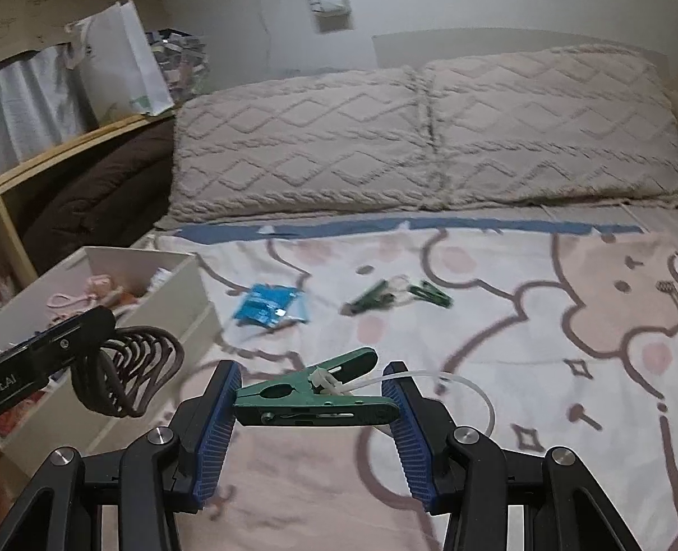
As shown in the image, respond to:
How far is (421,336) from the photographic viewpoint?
1.152 ft

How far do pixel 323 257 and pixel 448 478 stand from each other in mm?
459

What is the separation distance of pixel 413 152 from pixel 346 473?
63.9 cm

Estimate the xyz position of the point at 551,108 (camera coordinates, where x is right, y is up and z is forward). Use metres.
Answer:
(0.467, 0.359, 0.585)

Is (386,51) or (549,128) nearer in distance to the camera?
(549,128)

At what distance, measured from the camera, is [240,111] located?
30.11 inches

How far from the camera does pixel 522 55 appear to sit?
2.011ft

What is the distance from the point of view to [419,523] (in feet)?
0.612

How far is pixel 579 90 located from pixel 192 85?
107.7 centimetres

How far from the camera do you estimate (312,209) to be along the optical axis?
0.728 meters

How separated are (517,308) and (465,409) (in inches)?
6.04

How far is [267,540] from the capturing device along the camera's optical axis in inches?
7.51

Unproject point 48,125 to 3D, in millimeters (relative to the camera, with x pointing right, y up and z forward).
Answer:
(-880, 472, 710)

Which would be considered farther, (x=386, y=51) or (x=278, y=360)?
(x=386, y=51)

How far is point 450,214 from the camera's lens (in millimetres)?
629

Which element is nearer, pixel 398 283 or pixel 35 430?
pixel 35 430

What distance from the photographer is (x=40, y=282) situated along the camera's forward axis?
0.374 metres

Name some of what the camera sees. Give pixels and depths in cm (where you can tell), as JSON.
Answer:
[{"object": "thin clear tube", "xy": [491, 405]}, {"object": "green clip", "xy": [310, 398], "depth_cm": 10.1}]
